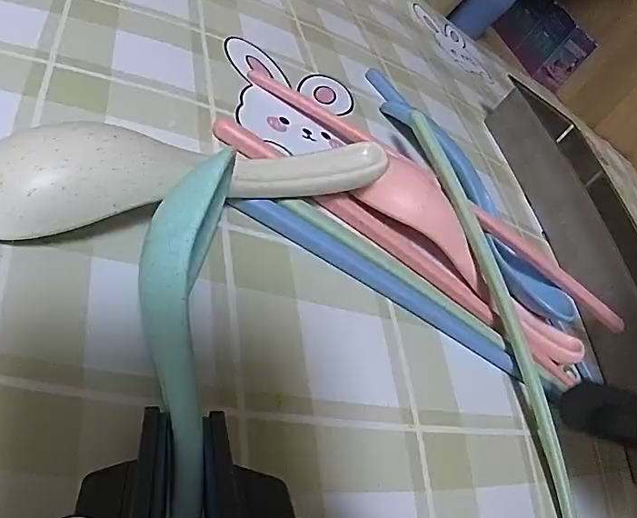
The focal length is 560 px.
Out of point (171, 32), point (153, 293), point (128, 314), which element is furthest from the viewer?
point (171, 32)

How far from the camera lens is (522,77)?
62.0cm

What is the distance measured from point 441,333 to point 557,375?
7.8 centimetres

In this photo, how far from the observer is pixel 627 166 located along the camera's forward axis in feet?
2.462

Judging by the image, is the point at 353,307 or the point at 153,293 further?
the point at 353,307

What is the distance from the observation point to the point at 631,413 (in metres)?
0.179

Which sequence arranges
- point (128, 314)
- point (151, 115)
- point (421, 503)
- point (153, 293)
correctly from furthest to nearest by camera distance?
point (151, 115) → point (421, 503) → point (128, 314) → point (153, 293)

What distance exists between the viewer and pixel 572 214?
324 mm

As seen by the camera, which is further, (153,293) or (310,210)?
(310,210)

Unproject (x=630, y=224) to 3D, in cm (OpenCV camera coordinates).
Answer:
(23.6, -2.7, 37.1)

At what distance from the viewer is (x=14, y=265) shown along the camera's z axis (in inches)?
5.02

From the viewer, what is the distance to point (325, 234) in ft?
0.645

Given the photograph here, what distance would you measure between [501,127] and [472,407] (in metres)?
0.253

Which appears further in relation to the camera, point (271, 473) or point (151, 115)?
point (151, 115)

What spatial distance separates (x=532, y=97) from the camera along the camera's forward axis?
39.8 cm

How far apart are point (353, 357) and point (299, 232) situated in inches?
1.81

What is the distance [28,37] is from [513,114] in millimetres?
317

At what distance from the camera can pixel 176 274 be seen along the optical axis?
0.120 m

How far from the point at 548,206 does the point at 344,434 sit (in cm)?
24.8

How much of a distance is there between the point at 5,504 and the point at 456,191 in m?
0.217

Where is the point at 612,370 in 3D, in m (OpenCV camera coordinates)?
(0.171, 0.059, 0.283)

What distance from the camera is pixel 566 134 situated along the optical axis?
43.1 cm

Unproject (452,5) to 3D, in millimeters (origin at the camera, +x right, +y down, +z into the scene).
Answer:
(178, -303, 623)
